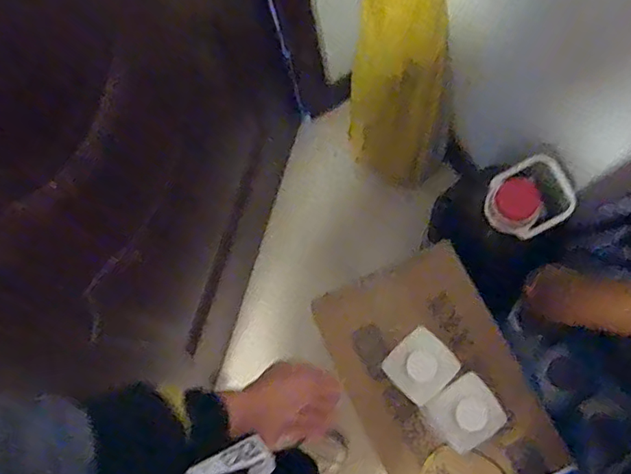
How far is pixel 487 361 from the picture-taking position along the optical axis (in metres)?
0.812

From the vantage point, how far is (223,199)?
1109 millimetres

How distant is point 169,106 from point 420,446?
0.704 m

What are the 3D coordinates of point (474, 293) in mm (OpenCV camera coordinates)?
(266, 95, 845)

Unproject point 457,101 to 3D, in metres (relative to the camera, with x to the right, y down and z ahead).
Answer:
(0.312, -0.293, 1.152)

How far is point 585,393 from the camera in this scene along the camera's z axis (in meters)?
0.893

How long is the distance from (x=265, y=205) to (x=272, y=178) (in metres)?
0.070

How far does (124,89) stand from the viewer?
30.76 inches

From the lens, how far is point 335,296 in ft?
2.972

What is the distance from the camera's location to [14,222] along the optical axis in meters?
0.563

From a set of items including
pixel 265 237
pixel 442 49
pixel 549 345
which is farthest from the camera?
pixel 265 237

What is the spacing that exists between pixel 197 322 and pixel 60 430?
757 mm

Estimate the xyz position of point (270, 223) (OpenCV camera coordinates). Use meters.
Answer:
(-0.110, -0.031, 1.338)

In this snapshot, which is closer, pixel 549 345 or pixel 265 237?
pixel 549 345

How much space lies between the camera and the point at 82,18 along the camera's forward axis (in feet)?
2.168

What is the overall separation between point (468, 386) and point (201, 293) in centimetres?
64.8

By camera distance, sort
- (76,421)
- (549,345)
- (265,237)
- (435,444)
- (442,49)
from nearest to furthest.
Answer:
1. (76,421)
2. (435,444)
3. (549,345)
4. (442,49)
5. (265,237)

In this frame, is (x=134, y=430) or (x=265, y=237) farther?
(x=265, y=237)

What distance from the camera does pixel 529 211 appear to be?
828 mm

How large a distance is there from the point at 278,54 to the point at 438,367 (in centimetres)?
76.2

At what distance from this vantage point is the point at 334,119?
1.357m

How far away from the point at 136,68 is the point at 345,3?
0.544 meters
